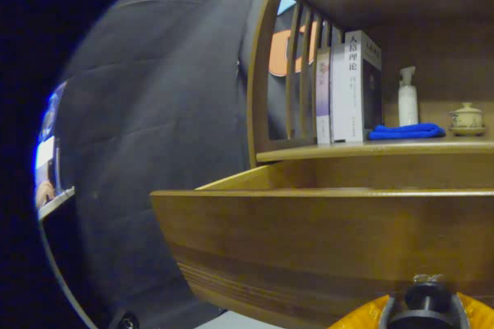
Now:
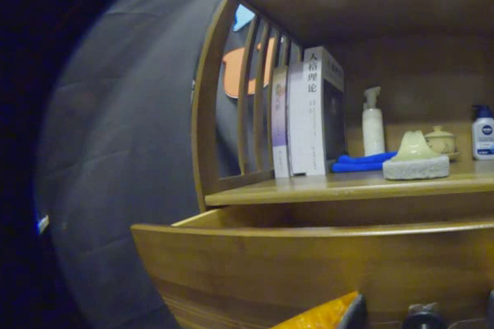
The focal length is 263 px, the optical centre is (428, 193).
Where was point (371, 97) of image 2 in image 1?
[406, 75]
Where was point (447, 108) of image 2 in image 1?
[478, 88]
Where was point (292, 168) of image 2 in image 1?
[333, 135]
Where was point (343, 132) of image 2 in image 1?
[381, 105]
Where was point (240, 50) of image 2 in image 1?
[284, 33]
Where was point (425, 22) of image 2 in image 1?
[457, 9]
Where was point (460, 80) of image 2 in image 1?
[490, 62]
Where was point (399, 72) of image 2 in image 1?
[433, 53]
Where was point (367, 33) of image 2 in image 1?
[403, 19]
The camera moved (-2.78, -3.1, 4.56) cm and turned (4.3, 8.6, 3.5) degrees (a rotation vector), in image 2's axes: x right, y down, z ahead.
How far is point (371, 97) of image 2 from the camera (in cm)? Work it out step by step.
Same point in image 1: (406, 75)
Lens distortion: too large to triangulate
Depth ≈ 51.5 cm
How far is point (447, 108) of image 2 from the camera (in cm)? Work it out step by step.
Same point in image 1: (478, 88)
Lens distortion: too large to triangulate
Depth ≈ 56.1 cm
